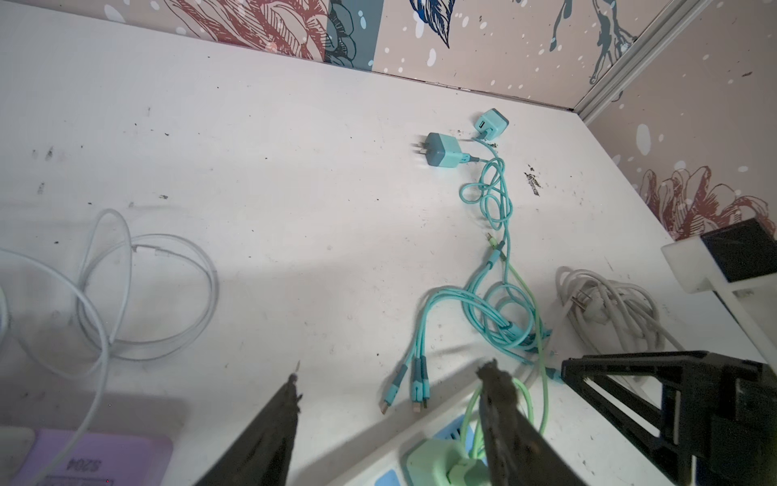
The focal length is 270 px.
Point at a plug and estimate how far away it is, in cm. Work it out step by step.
Location: (492, 122)
Endpoints: (478, 137), (501, 114)
Apparent span = √((501 − 478)² + (137 − 114)²) = 33 px
Actual span ≈ 5.5 cm
Distance = focal length × actual span / apparent span = 270 × 5.5 / 33 = 45.0 cm
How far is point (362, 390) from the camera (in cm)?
22.6
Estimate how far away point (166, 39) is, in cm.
35.7
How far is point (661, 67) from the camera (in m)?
0.567
